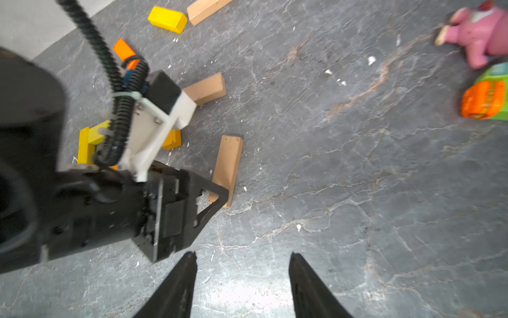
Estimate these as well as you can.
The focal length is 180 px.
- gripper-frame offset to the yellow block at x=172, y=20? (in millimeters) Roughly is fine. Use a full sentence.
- It's 139 mm to the left, 156 mm up and 343 mm forward in the gripper's frame.
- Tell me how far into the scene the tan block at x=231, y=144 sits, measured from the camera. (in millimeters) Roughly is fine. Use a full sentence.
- The tan block at x=231, y=144 is at a depth of 247 mm.
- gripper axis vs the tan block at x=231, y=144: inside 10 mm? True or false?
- false
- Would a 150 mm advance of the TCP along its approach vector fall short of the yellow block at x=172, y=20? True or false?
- true
